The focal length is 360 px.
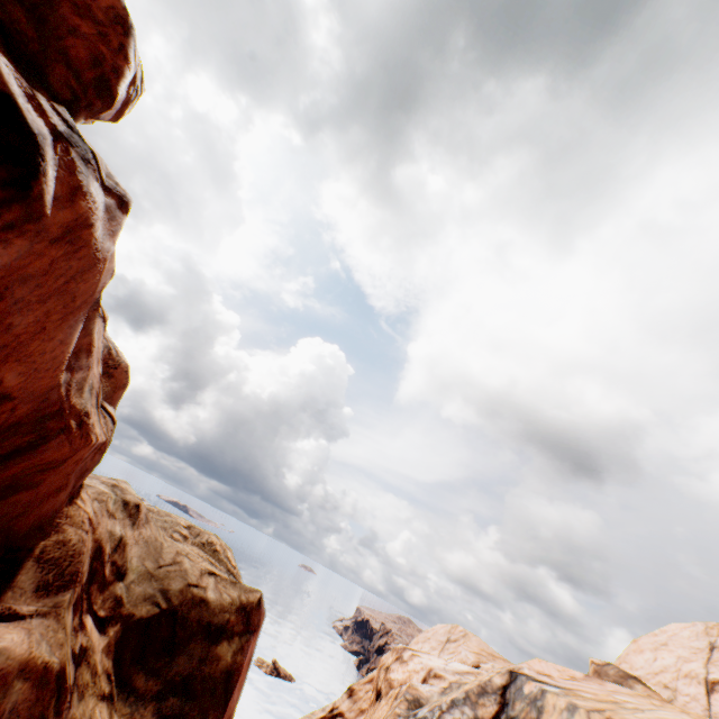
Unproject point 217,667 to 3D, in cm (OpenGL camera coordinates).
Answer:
(-349, -757, -882)

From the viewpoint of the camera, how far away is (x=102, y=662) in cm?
729

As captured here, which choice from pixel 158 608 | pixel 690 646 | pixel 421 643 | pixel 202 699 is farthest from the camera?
pixel 421 643

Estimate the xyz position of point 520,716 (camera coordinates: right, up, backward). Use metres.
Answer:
(8.25, -18.26, -18.41)

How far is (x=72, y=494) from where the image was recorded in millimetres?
7746

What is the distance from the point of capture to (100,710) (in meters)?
6.67

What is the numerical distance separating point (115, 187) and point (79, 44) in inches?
68.5

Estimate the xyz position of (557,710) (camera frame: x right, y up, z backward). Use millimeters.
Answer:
(9359, -16571, -16969)

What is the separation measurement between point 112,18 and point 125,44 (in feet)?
1.14

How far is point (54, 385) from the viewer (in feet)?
18.7

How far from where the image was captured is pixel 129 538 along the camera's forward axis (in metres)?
10.5

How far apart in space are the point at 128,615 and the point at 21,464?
529 cm

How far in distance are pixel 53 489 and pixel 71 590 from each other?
177 centimetres

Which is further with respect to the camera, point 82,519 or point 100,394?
point 100,394

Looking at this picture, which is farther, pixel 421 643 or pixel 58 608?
pixel 421 643

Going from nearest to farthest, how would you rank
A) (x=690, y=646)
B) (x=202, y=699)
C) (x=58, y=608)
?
(x=58, y=608) → (x=202, y=699) → (x=690, y=646)

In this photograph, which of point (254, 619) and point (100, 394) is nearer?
point (100, 394)

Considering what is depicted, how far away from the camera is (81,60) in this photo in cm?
479

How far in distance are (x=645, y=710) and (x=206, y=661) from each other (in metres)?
21.3

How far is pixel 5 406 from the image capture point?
4902mm

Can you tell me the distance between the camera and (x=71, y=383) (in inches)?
252

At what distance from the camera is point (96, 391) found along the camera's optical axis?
802 centimetres

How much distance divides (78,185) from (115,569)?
904cm
